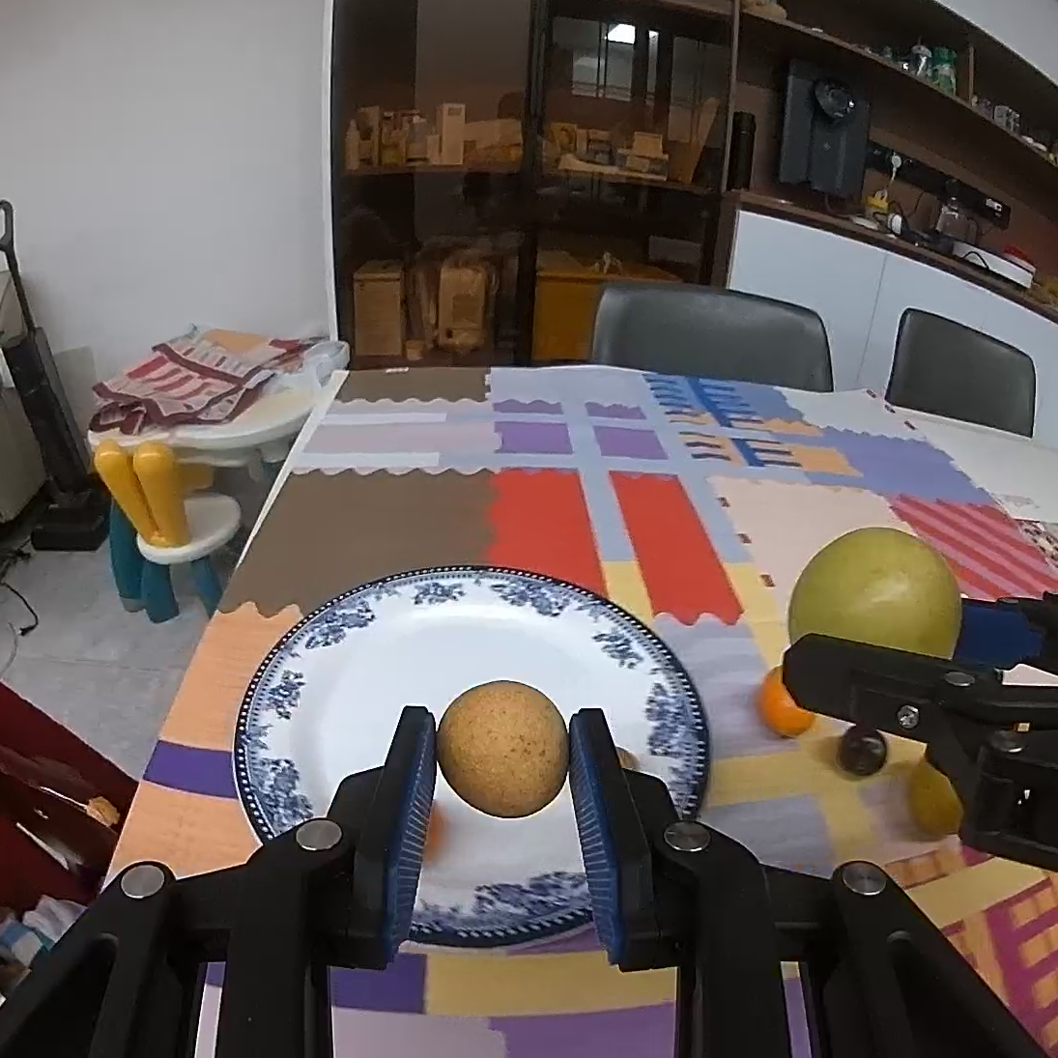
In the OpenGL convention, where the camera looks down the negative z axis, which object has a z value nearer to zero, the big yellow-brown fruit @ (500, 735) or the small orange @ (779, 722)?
The big yellow-brown fruit.
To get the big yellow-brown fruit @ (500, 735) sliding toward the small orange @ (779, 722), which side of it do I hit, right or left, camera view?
Left.
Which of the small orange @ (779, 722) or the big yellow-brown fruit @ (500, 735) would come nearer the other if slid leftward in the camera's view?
The small orange.
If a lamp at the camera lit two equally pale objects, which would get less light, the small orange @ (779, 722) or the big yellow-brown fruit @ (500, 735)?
The small orange.
